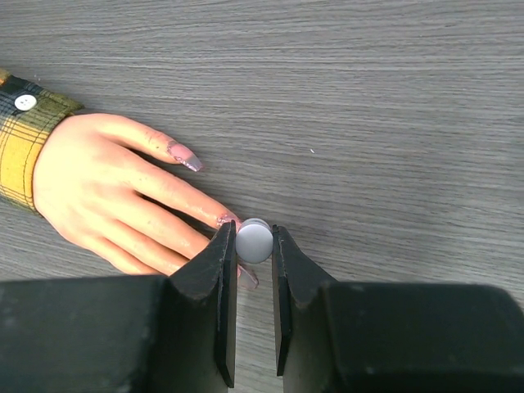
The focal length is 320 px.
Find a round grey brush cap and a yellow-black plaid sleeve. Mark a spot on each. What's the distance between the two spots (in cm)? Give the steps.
Round grey brush cap: pixel (254, 237), depth ≈ 12.9 cm
Yellow-black plaid sleeve: pixel (26, 130), depth ≈ 19.9 cm
Offset across the image ≈ 15.6 cm
Depth offset = 19.9 - 12.9 = 7.0 cm
Distance = √(offset across the image² + depth offset²) = √(15.6² + 7.0²) = 17.1 cm
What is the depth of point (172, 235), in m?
0.176
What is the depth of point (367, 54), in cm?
18.9
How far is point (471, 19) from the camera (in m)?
0.176
